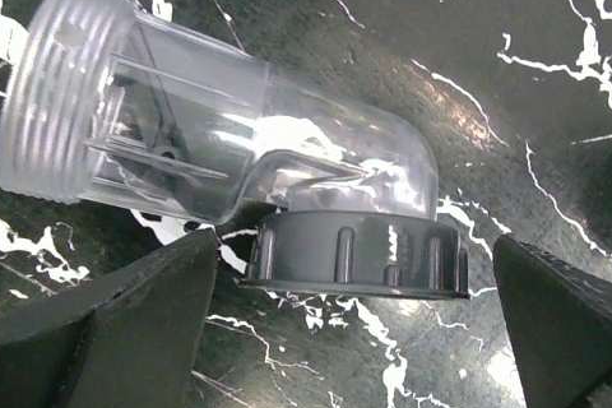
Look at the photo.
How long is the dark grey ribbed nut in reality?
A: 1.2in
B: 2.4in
B
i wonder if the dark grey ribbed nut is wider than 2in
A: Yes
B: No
B
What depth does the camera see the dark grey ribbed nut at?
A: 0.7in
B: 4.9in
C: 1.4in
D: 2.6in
B
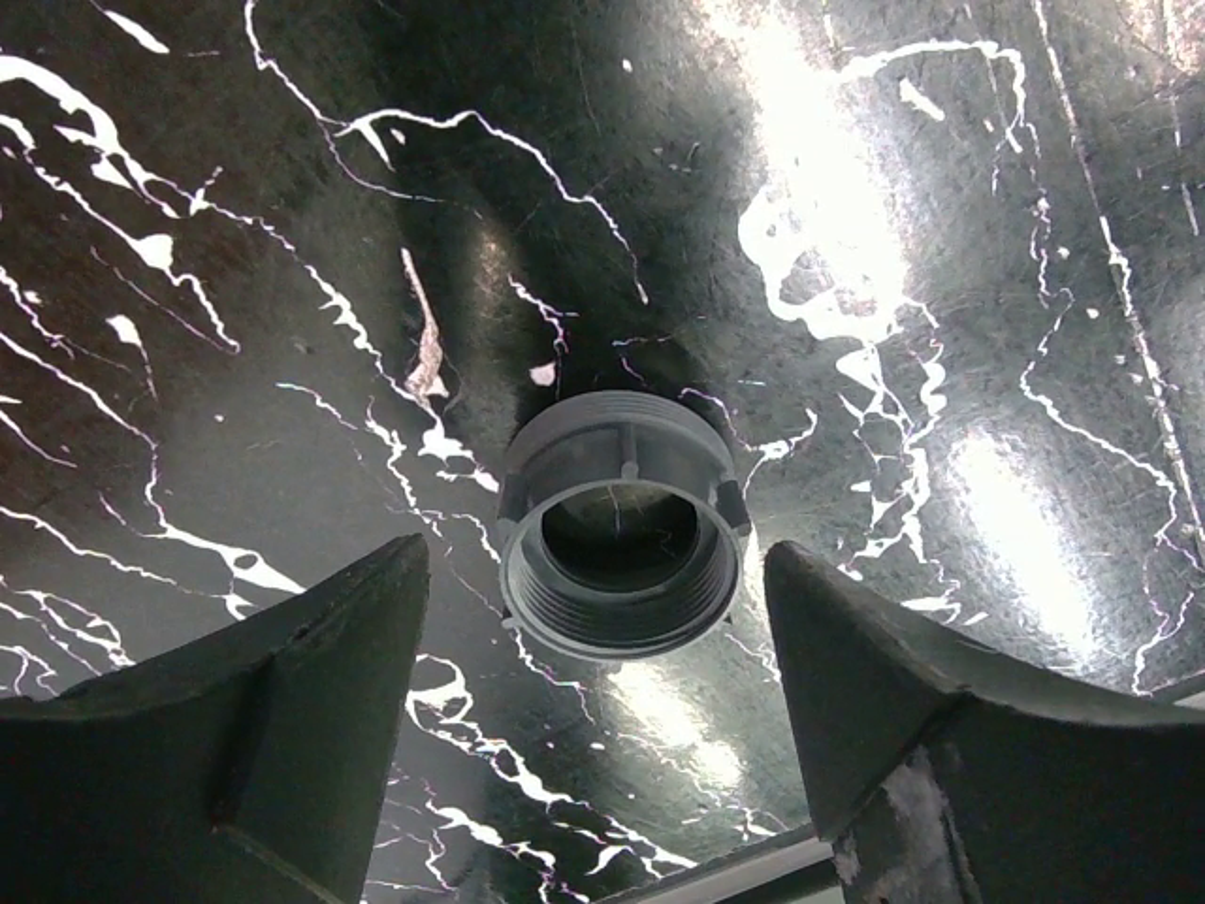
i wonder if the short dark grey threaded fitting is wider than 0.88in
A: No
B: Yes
B
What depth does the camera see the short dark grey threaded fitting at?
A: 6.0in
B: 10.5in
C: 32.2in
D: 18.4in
A
